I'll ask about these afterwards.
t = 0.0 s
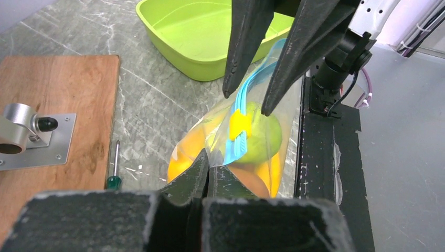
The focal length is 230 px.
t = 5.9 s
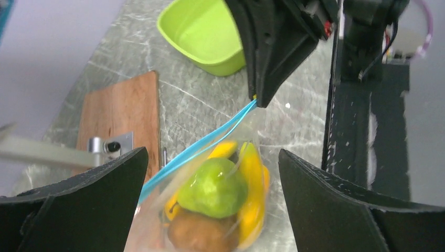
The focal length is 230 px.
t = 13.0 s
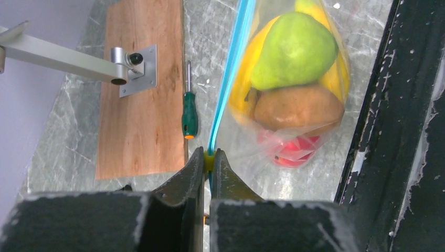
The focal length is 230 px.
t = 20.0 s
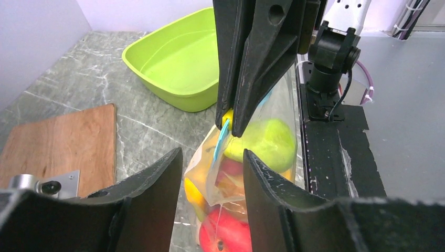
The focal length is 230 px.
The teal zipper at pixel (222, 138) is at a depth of 15.3 cm.
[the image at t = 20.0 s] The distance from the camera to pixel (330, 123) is 45.6 cm.
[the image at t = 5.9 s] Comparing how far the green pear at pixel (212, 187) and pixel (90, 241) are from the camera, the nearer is pixel (90, 241).
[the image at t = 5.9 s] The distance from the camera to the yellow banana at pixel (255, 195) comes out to 29.8 cm.
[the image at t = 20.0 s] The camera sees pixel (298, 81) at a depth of 55.4 cm.
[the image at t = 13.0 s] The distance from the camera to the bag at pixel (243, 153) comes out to 36.7 cm.
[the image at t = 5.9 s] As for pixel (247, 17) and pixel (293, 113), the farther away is pixel (293, 113).
